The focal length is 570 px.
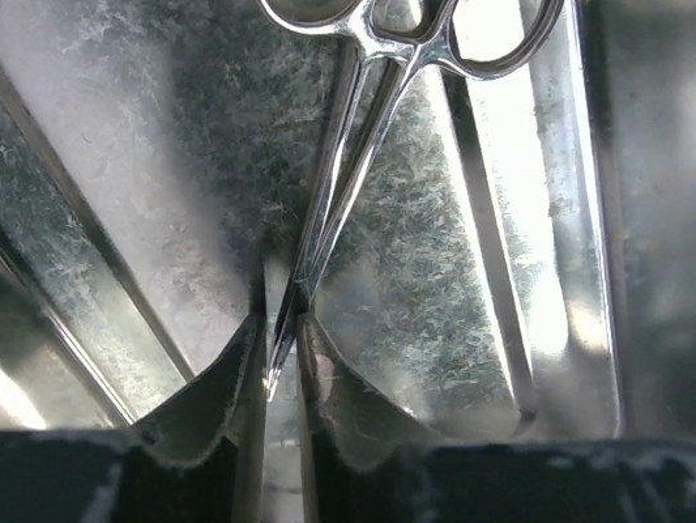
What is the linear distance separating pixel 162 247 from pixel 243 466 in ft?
0.280

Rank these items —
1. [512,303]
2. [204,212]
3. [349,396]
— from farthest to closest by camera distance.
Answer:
[512,303]
[204,212]
[349,396]

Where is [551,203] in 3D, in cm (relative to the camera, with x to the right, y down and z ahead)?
(4.8, -1.4, 14.1)

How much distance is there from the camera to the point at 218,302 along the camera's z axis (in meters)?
0.149

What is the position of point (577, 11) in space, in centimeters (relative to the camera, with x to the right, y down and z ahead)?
(4.5, -5.0, 11.6)

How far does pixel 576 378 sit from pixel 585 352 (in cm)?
1.0

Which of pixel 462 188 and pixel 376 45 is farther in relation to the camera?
pixel 462 188

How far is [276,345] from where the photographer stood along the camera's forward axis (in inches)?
6.06

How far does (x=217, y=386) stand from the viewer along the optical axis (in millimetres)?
92

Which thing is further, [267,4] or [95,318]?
[95,318]

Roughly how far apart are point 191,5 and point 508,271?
0.100 metres

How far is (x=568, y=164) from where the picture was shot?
0.136 m

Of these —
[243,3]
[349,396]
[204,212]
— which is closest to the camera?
[349,396]

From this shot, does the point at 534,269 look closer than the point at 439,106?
No

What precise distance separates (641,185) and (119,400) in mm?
152

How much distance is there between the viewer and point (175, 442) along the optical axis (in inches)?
2.67

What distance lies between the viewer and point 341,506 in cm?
5.0

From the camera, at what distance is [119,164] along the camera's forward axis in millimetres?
126

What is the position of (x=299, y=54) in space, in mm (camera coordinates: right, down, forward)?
(-10, -43, 116)

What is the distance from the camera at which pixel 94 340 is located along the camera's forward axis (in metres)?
0.153

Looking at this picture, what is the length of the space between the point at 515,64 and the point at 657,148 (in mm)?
36

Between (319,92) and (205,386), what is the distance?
0.066 meters

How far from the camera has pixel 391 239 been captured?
143 millimetres
